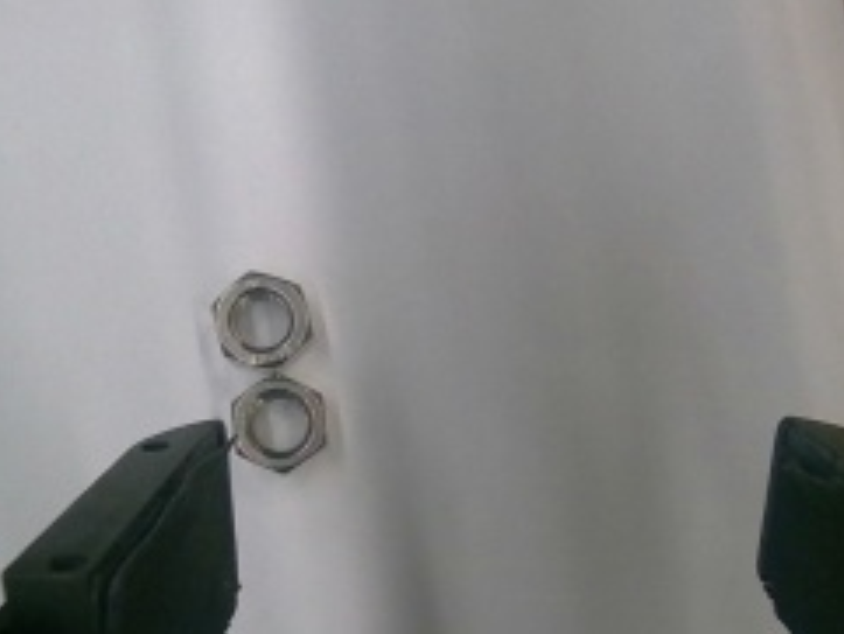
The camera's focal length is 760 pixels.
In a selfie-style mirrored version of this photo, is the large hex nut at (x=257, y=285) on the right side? Yes
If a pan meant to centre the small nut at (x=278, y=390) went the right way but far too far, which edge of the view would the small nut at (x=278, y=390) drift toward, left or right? Right
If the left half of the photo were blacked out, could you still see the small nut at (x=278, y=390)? No
